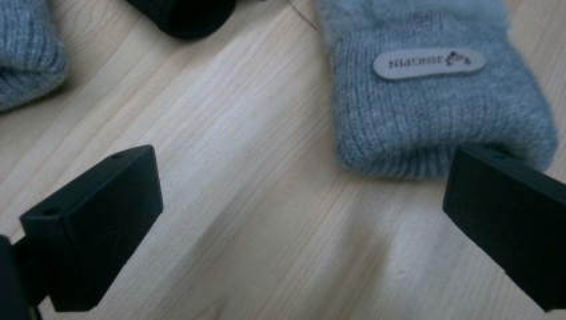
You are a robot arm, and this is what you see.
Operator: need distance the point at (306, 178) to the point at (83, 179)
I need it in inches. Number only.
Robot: 3.4
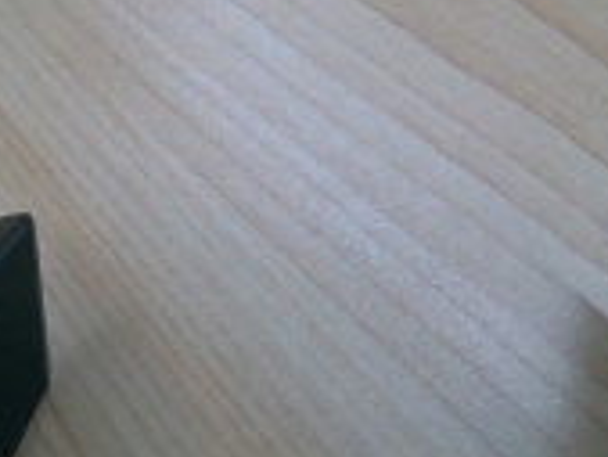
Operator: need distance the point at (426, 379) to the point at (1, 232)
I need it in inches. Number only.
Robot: 2.2
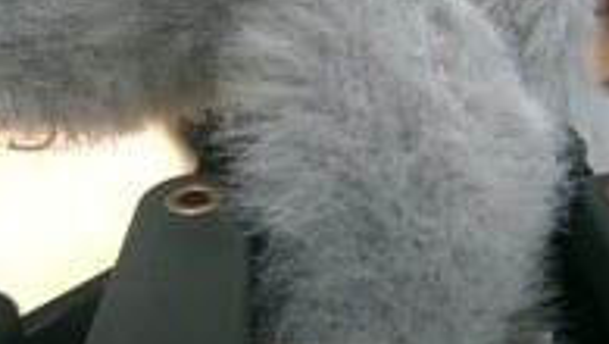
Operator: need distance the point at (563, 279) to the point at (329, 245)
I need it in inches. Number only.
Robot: 1.1
